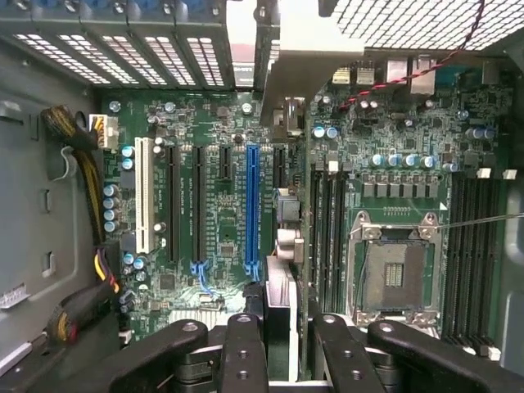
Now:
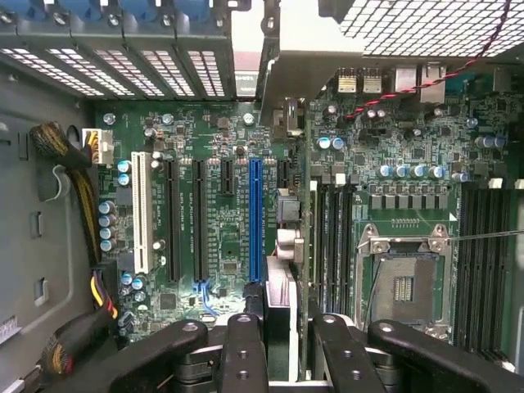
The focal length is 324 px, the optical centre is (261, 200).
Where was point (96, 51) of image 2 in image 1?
[102, 37]
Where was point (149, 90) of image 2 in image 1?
[152, 78]
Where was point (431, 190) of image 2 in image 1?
[423, 179]
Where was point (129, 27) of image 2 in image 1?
[133, 15]
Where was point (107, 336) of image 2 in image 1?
[109, 311]
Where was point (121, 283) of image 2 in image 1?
[123, 263]
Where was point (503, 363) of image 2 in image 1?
[490, 349]
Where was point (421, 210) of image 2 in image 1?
[412, 199]
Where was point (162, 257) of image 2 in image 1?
[162, 239]
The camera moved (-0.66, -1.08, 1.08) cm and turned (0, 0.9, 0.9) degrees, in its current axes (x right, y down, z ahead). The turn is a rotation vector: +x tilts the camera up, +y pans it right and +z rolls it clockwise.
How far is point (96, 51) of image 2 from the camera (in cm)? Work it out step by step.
Match in image 1: (102, 37)
Lens distortion: small
Corrected for the turn = (102, 37) rotated by (0, -0.9, -0.9) degrees = (93, 38)
Disparity in y = 38 - 51 = -13 px
Pixels from centre = 38 - 200 = -162 px
Depth = (focal length * move down - pixels from centre * move ahead) / disparity = (324 * (-1.08) - (-162) * 1.08) / (-13) = (-349.92 - (-174.96)) / (-13) = -174.96 / (-13) = 13.5 cm
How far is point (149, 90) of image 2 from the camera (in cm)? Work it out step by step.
Match in image 1: (152, 78)
Lens distortion: small
Corrected for the turn = (152, 78) rotated by (0, -0.9, -0.9) degrees = (144, 79)
Disparity in y = 79 - 90 = -11 px
Pixels from centre = 79 - 200 = -121 px
Depth = (focal length * move down - pixels from centre * move ahead) / disparity = (324 * (-1.08) - (-121) * 1.08) / (-11) = (-349.92 - (-130.68)) / (-11) = -219.24 / (-11) = 19.9 cm
